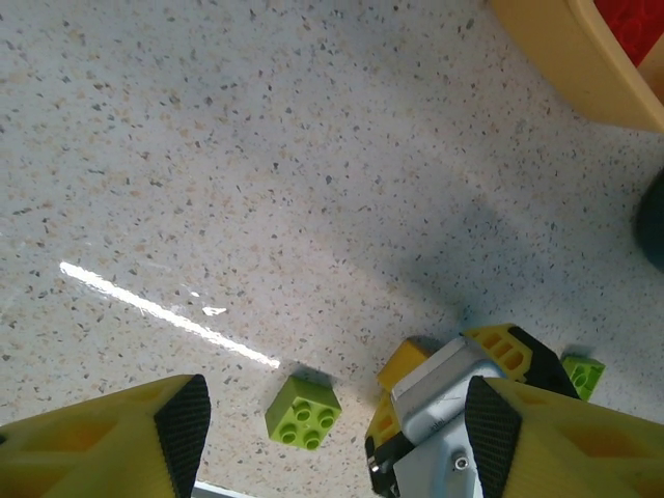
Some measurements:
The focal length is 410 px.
Which direction, up or down in its own view, must the hand go to point right at the green brick at pixel (301, 413)? Tell me briefly.

Down from the camera's view.

The green brick at pixel (301, 413), relative to the gripper: left side or right side? Tell me briefly.

For the green brick at pixel (301, 413), it's left.

Along the direction of approach, how far does the green brick at pixel (301, 413) lie ahead of the tips? Tell me briefly.

Still 3.6 inches.

